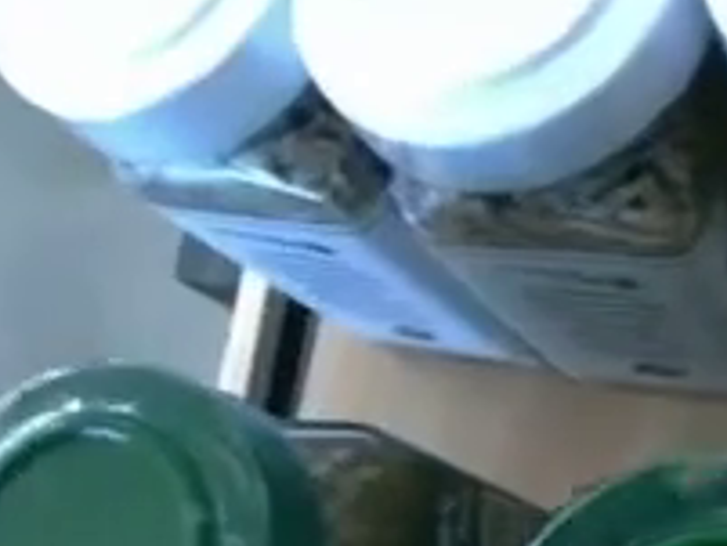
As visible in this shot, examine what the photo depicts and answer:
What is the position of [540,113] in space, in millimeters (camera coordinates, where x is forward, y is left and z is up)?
(117, -18, 16)

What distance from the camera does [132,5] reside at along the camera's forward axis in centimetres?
14.4

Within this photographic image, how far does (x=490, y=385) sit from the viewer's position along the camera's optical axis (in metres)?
0.247

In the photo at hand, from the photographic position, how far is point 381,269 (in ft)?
0.598

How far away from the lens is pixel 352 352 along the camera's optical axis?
0.265m

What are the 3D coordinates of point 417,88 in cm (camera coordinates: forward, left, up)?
(12.3, -0.6, 1.8)

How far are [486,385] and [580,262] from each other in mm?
101

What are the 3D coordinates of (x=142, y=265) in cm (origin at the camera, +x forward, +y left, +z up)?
(141.4, 23.7, 0.4)

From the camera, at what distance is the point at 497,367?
9.78 inches

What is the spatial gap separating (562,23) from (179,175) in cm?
5.9

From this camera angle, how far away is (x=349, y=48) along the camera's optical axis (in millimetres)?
128

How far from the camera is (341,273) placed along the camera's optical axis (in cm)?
19.0

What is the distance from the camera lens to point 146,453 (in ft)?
0.414

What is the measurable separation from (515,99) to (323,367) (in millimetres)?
151

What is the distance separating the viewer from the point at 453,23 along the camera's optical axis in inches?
4.86

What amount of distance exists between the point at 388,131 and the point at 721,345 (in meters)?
0.080
